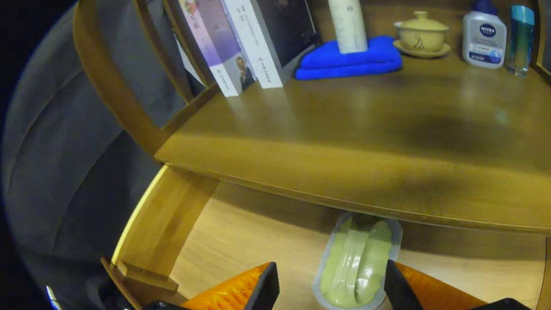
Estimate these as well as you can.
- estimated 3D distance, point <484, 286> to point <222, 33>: 0.47 m
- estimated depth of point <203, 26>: 0.24 m
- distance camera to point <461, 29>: 0.22 m
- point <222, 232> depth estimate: 0.31 m
